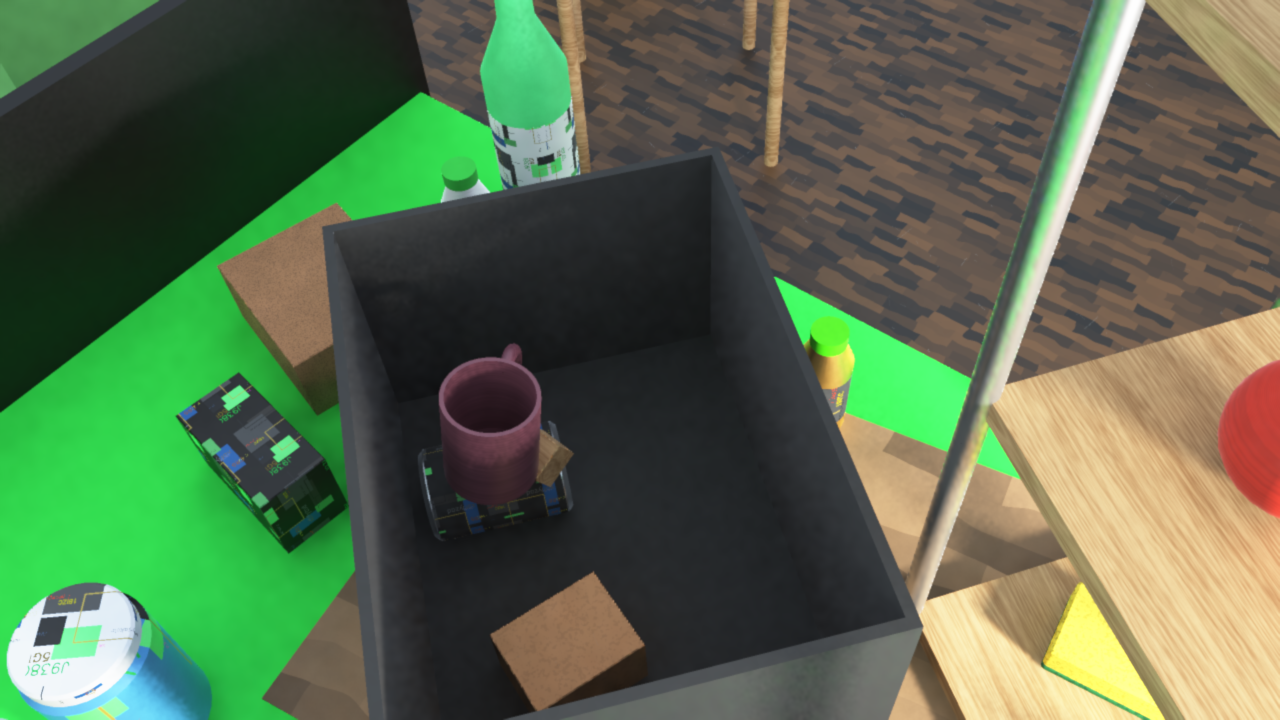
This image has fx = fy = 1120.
In terms of distance to the camera, between the point at <322, 252> and the jar near <103, 660> the larger belongs to the point at <322, 252>.
Comparing how far the mug near <491, 409> and the point at <685, 379> are from the camera, the farther is the point at <685, 379>.
The distance from the mug near <491, 409> to the box near <264, 461> is 20 cm.
